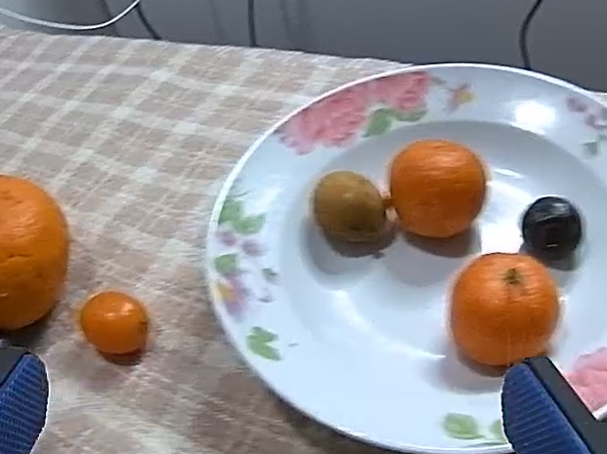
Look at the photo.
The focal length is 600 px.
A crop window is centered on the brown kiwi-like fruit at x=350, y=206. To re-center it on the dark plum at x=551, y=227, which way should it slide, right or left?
Right
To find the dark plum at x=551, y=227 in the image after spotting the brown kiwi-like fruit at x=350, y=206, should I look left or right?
Right
